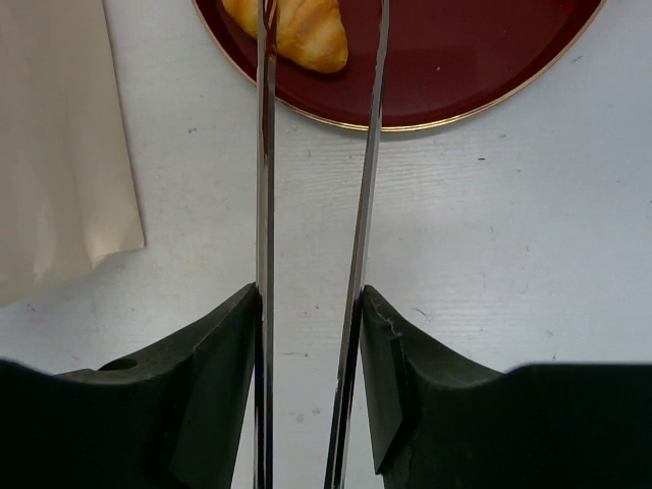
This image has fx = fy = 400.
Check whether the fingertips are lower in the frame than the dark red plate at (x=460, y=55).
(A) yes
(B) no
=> (A)
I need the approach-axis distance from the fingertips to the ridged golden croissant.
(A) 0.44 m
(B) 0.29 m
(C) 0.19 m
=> (C)
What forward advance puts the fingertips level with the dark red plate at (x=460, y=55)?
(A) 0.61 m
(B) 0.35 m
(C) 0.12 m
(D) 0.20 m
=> (D)
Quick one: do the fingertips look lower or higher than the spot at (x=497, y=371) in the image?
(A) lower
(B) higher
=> (B)
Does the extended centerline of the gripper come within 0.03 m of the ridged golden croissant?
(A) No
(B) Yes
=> (B)
